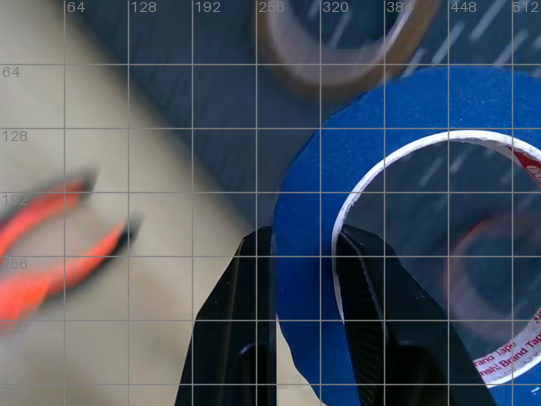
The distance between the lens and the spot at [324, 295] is ninety-six millimetres.
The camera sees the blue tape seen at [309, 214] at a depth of ninety-five millimetres.
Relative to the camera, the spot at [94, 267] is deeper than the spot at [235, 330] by one hundred sixty-nine millimetres.
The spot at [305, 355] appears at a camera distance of ninety-six millimetres.
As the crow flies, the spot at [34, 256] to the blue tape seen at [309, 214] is one hundred ninety-two millimetres.
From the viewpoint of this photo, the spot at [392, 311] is sixty-two millimetres away.
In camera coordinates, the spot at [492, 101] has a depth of ninety-four millimetres.
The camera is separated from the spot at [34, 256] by two hundred eight millimetres.
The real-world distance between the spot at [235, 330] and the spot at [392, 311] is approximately twenty-eight millimetres.
